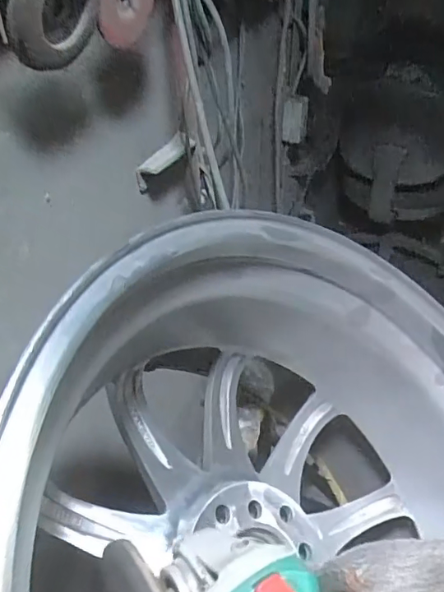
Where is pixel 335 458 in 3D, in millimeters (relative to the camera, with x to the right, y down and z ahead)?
(134, 192, 589)

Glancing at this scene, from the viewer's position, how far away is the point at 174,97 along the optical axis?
2.428 ft

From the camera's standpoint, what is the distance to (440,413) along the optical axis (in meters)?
0.497

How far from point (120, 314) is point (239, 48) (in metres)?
0.875

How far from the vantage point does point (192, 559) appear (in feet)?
1.055

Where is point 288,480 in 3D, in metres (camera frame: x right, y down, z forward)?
(0.065, 0.181, 0.489)

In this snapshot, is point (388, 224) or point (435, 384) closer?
point (435, 384)

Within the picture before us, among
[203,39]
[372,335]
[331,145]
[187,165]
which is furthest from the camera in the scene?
[331,145]

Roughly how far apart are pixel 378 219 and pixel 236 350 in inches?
59.55

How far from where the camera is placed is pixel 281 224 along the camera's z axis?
0.409 metres

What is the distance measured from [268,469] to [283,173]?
102.5 centimetres

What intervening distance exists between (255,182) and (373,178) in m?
0.604

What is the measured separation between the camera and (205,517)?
393 mm

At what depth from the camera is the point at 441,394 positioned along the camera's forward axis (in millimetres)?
493

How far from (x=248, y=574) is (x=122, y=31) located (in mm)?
507

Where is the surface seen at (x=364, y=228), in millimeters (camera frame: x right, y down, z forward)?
(524, -248, 1864)

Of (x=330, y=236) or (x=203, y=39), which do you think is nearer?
(x=330, y=236)

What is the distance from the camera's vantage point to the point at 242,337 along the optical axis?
1.573 ft

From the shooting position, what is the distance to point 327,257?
1.435ft

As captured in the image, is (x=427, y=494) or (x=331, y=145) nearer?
(x=427, y=494)

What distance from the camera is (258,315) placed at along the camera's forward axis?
458 millimetres

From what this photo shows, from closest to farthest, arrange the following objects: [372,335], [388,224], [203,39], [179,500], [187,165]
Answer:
[179,500]
[372,335]
[203,39]
[187,165]
[388,224]

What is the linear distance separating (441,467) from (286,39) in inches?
39.02
